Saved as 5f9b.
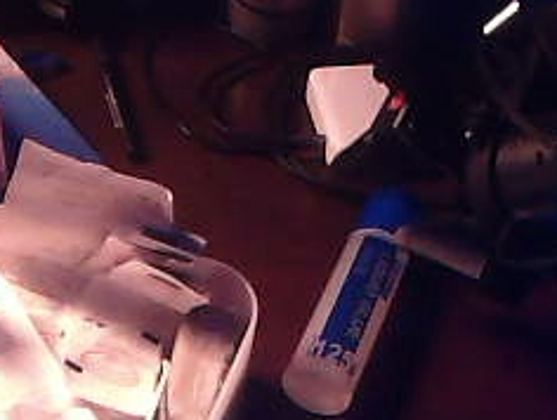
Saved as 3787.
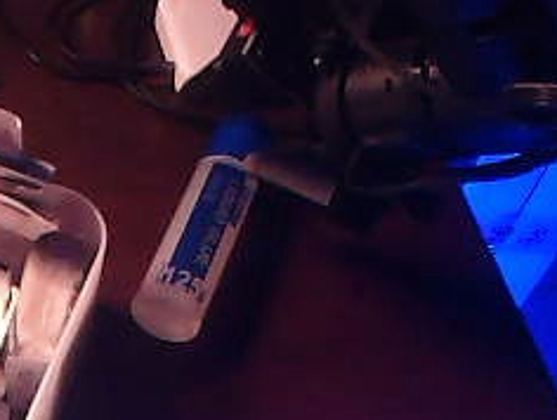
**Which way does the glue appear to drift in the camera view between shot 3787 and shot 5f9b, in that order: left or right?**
right

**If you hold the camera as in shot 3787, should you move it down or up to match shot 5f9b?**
up

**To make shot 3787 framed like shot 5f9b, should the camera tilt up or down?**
up

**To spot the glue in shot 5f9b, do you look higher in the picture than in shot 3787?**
no

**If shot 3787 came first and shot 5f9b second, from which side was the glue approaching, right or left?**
left

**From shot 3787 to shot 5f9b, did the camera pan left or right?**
left

